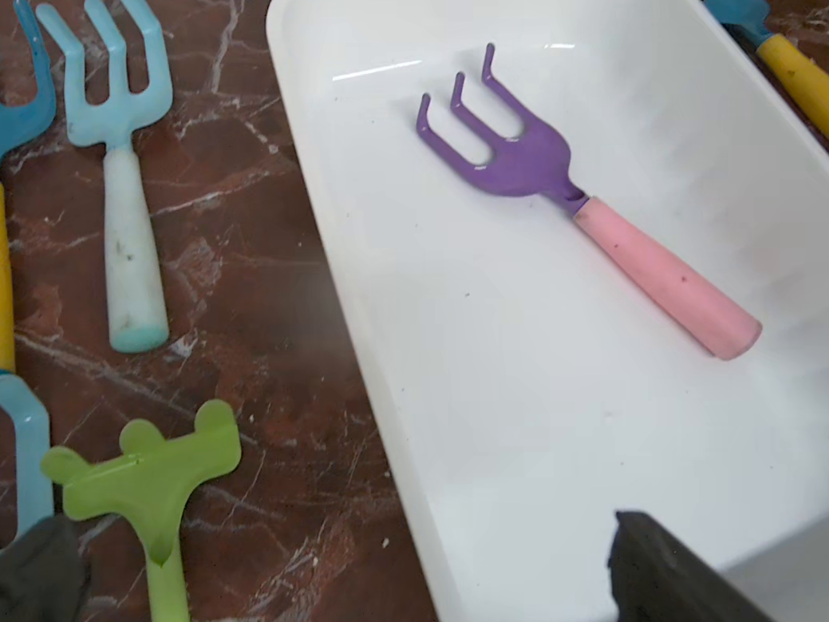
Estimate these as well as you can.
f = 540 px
[request] How far to the left or right of where the gripper is pointing is the green rake at column 151, row 482 in centimeters?
[reply] Left by 7.8 centimetres.
[request] If we only count the gripper's forward direction, how far is the green rake at column 151, row 482 from the fingertips in centimeters?
[reply] 9.2 centimetres.
